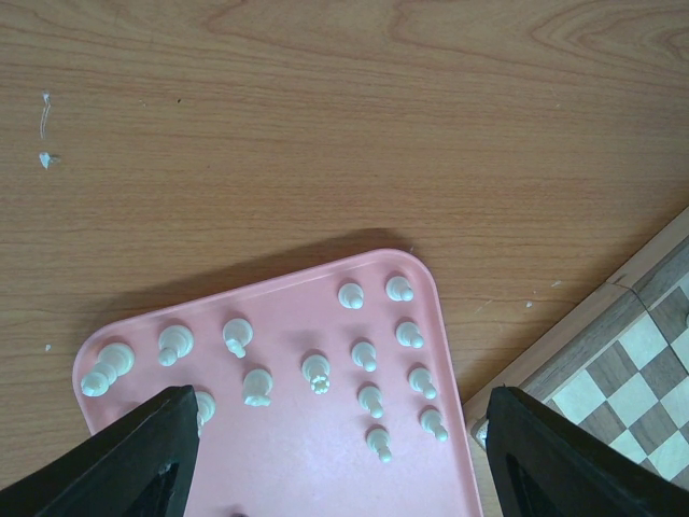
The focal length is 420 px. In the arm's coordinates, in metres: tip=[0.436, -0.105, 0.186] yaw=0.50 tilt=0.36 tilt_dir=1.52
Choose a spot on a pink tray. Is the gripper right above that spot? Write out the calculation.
Pink tray: pixel (291, 458)
Where the gripper would land: (291, 283)
Offset right in the image ≈ -0.003 m
Offset up in the image ≈ -0.118 m
Image right, in the arm's axes = (cos(yaw), sin(yaw)) = (cos(0.50), sin(0.50)) = (0.878, 0.479)
Image up, in the arm's axes = (-sin(yaw), cos(yaw)) = (-0.479, 0.878)
Move = offset right × image right + offset up × image up = -0.003 × (0.878, 0.479) + (-0.118) × (-0.479, 0.878) = (0.054, -0.105) m
Target = tip + move = (0.436, -0.105) + (0.054, -0.105) = (0.490, -0.210) m
Distance to move = √(0.054² + (-0.105)²) = 0.118 m
Lined up (within 0.02 m)? 0.118 ≥ 0.02, so no
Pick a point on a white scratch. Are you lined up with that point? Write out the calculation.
White scratch: pixel (46, 94)
Where the gripper would land: (291, 283)
Offset right in the image ≈ -0.130 m
Offset up in the image ≈ 0.109 m
Image right, in the arm's axes = (cos(yaw), sin(yaw)) = (cos(0.50), sin(0.50)) = (0.878, 0.479)
Image up, in the arm's axes = (-sin(yaw), cos(yaw)) = (-0.479, 0.878)
Move = offset right × image right + offset up × image up = -0.130 × (0.878, 0.479) + 0.109 × (-0.479, 0.878) = (-0.166, 0.033) m
Target = tip + move = (0.436, -0.105) + (-0.166, 0.033) = (0.270, -0.072) m
Distance to move = √((-0.166)² + 0.033²) = 0.169 m
Lined up (within 0.02 m)? 0.169 ≥ 0.02, so no
